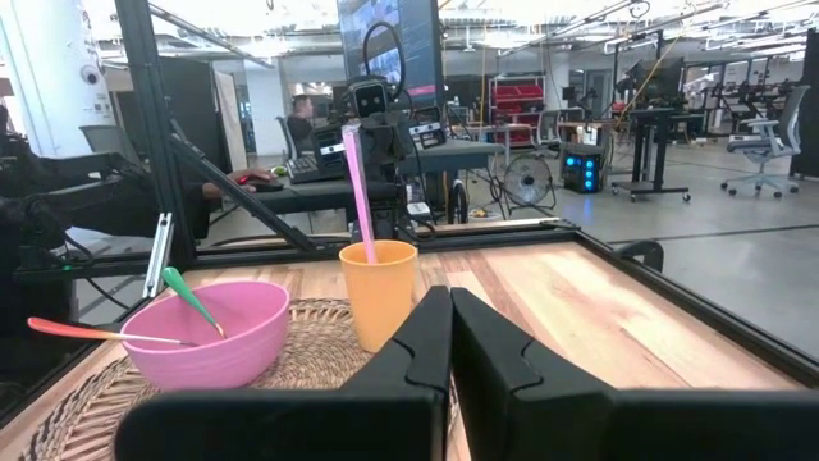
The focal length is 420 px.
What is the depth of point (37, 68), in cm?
272.6
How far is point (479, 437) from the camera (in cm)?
7.7
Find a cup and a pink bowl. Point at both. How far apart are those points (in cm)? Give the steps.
Cup: at (379, 282), depth ≈ 41.1 cm
Pink bowl: at (218, 365), depth ≈ 33.8 cm
Offset in the image plane ≈ 14.0 cm
Depth offset = 41.1 - 33.8 = 7.3 cm
Distance = sqrt(offset in the image plane^2 + depth offset^2) = sqrt(14.0^2 + 7.3^2) = 15.8 cm
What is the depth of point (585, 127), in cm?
537.1
